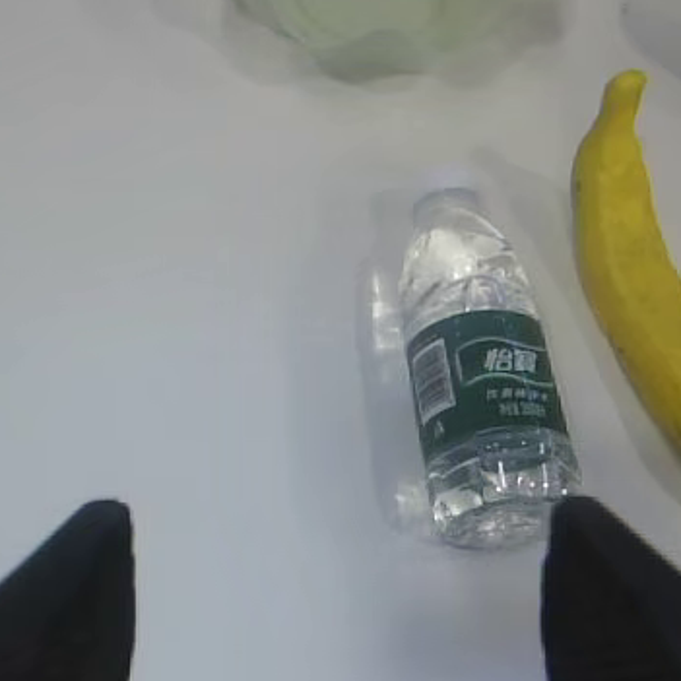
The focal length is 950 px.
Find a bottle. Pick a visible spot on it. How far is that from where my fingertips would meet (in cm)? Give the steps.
Where the fingertips would meet: pixel (338, 566), depth ≈ 12.0 cm
Bottle: pixel (499, 454), depth ≈ 35.8 cm
Ahead = object depth - fingertip depth = 35.8 - 12.0 = 23.8 cm
Right of the fingertips ≈ 6.5 cm
Down from the fingertips ≈ 2.1 cm
Distance = √(ahead² + right² + down²) = √(23.8² + 6.5² + 2.1²) = 24.8 cm
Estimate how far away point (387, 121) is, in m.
0.523
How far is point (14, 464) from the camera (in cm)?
40.3
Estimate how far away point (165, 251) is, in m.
0.466
